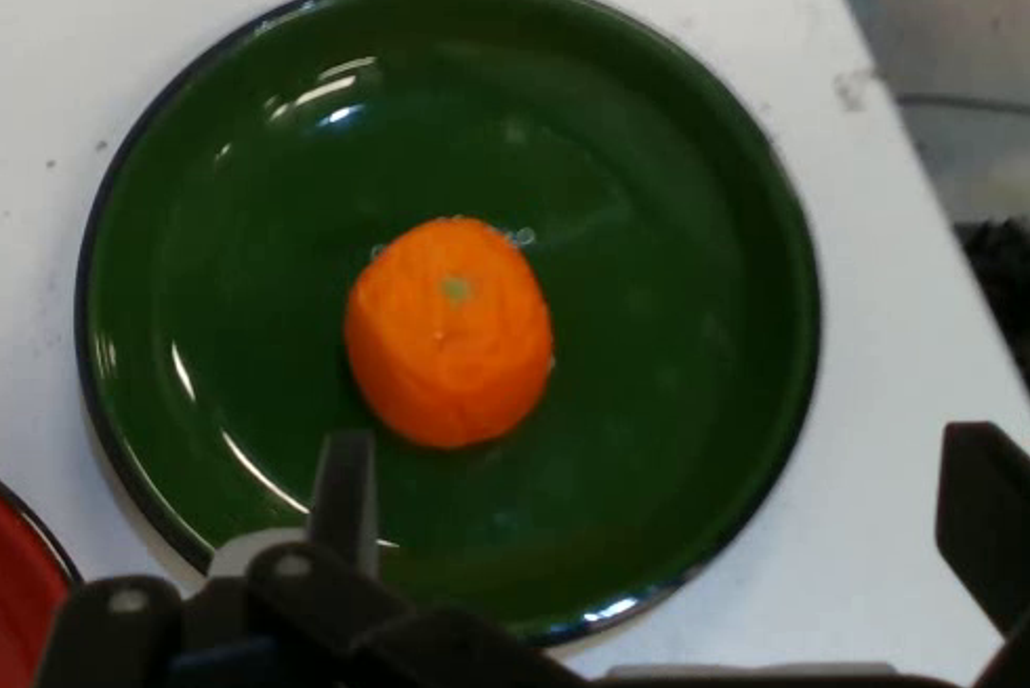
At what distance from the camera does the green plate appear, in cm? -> 42.7 cm
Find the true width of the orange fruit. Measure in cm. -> 6.2 cm
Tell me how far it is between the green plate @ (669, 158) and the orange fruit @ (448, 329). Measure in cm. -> 11.4 cm
